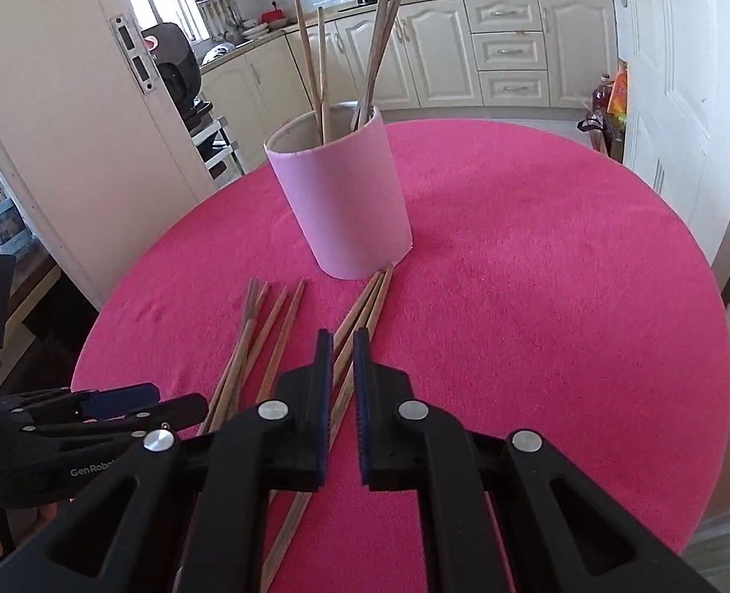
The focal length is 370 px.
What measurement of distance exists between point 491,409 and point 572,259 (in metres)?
0.125

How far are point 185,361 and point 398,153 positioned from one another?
312mm

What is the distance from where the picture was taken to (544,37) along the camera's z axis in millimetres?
1389

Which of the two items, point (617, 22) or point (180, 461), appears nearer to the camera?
point (180, 461)

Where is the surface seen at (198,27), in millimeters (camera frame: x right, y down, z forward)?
(-1223, -1951, 1953)

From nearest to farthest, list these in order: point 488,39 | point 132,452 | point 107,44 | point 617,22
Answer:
point 132,452 < point 107,44 < point 617,22 < point 488,39

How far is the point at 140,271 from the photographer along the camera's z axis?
1.222ft

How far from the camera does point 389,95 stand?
210.6cm

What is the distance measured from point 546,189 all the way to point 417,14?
1955 mm

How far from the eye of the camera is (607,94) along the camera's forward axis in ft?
4.270

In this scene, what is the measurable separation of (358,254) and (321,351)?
0.512 feet

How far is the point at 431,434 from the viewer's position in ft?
0.250

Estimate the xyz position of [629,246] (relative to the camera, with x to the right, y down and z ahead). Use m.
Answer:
(0.197, -0.029, 0.219)

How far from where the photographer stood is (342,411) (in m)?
0.203

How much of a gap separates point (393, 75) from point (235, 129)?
103.0 centimetres

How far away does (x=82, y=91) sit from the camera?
1.084ft

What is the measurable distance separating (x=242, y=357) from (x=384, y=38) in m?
0.238

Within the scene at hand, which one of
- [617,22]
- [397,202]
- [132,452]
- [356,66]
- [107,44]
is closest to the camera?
[132,452]

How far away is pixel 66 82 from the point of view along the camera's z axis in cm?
30.4

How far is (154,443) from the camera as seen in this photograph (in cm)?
6.7

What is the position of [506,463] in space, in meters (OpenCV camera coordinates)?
(0.031, 0.037, 0.070)

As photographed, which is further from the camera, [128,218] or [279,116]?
[279,116]

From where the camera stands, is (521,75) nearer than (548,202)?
No
